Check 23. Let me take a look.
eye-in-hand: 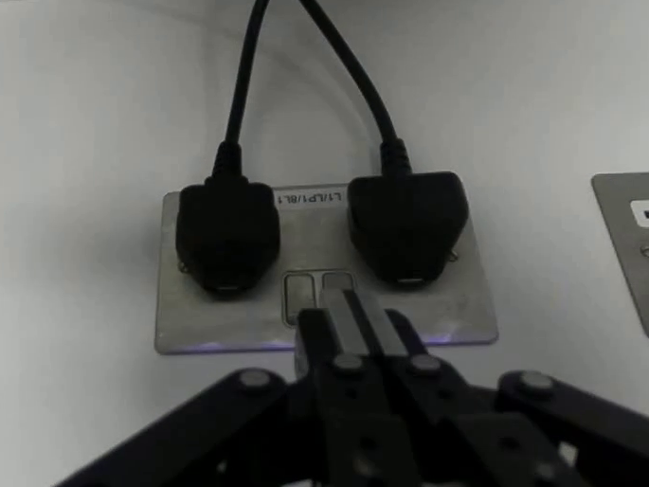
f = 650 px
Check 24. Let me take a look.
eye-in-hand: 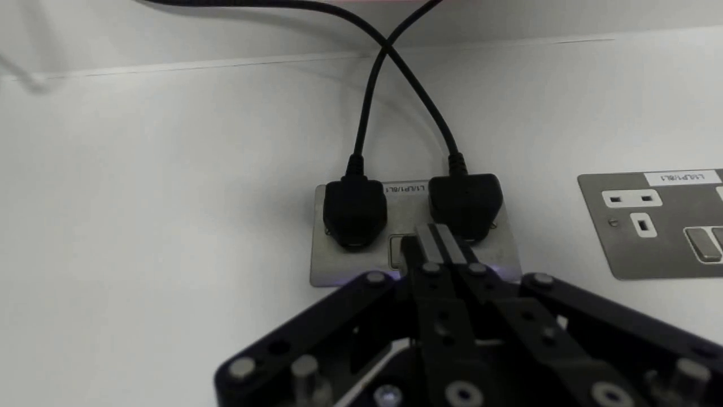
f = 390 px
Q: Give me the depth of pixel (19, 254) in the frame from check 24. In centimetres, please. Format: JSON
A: {"result_cm": 30.7}
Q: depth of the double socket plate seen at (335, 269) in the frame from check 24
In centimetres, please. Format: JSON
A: {"result_cm": 27.7}
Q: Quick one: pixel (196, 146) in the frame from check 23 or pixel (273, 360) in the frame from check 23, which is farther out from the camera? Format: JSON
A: {"result": "pixel (196, 146) in the frame from check 23"}
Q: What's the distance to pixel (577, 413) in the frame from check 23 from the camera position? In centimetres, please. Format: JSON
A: {"result_cm": 11.8}
